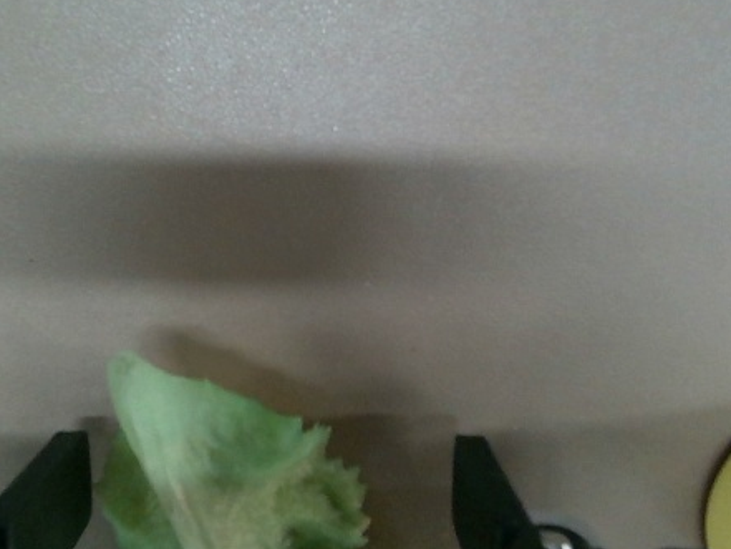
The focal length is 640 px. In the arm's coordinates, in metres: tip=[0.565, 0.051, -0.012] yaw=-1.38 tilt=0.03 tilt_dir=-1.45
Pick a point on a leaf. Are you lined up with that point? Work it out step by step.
Leaf: pixel (226, 518)
Where the gripper would land: (278, 453)
Offset right in the picture ≈ -0.011 m
Offset up in the picture ≈ 0.002 m
Picture right, in the arm's axes = (cos(yaw), sin(yaw)) = (cos(-1.38), sin(-1.38)) = (0.190, -0.982)
Picture up, in the arm's axes = (-sin(yaw), cos(yaw)) = (0.982, 0.190)
Move = offset right × picture right + offset up × picture up = -0.011 × (0.190, -0.982) + 0.002 × (0.982, 0.190) = (0.000, 0.011) m
Goal = tip + move = (0.565, 0.051) + (0.000, 0.011) = (0.565, 0.062) m
Distance to move = √(0.000² + 0.011²) = 0.011 m
Lined up (within 0.02 m)? 0.011 < 0.02, so yes
